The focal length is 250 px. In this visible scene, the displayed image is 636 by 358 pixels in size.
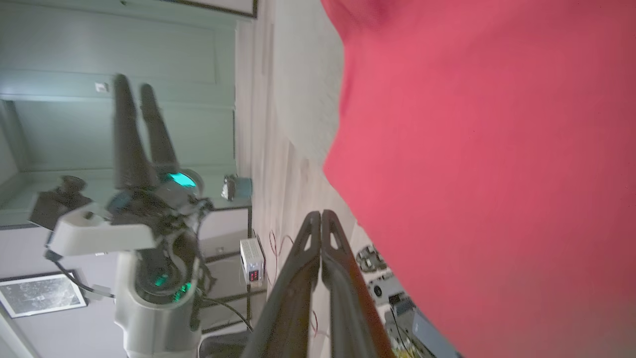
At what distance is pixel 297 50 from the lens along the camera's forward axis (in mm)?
257

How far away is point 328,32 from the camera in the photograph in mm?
190

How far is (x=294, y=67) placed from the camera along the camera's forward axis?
276mm

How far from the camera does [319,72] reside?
22.0cm

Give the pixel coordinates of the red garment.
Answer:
(497,175)

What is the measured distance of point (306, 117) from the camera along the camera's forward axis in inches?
11.15
